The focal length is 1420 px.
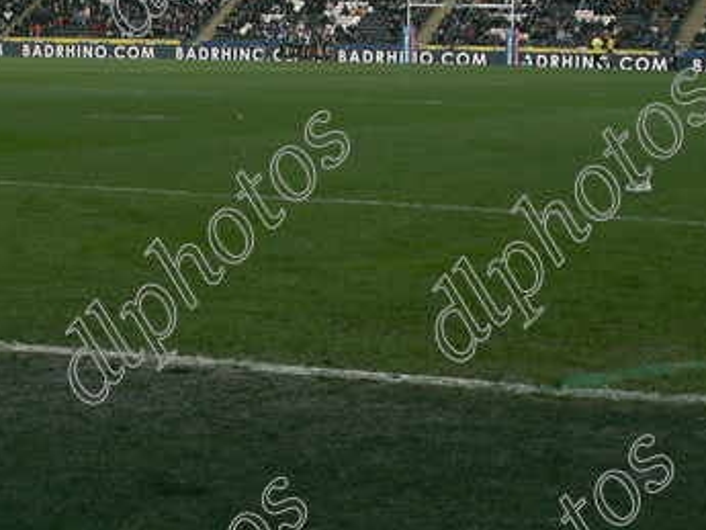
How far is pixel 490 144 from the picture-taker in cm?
1520

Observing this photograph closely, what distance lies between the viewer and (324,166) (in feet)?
39.8

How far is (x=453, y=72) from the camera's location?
40.0 metres

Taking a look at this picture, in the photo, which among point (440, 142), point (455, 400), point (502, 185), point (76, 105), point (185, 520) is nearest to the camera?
point (185, 520)

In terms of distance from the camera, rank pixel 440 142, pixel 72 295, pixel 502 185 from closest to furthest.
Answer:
pixel 72 295 < pixel 502 185 < pixel 440 142

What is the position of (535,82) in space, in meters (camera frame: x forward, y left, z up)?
(32.36, -4.19, 4.19)

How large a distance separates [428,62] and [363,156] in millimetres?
39584

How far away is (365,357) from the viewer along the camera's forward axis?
4962 mm

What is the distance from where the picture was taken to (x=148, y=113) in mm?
19153

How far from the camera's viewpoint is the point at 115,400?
428 centimetres

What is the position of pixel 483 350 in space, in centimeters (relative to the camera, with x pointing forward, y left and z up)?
(515, -48, -31)

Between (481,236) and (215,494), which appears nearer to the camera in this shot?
(215,494)

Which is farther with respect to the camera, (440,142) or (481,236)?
(440,142)

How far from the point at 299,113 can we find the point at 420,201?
10.1m

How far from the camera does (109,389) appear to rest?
4411 millimetres

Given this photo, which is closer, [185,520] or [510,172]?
[185,520]

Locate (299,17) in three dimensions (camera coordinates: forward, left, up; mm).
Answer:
(57931, 2179, 10165)

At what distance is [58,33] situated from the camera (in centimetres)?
5867

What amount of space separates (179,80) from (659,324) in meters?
25.5

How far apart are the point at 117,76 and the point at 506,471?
3007 centimetres

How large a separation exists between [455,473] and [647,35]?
4905cm

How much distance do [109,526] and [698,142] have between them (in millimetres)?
13802

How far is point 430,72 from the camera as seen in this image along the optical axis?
39.8 m
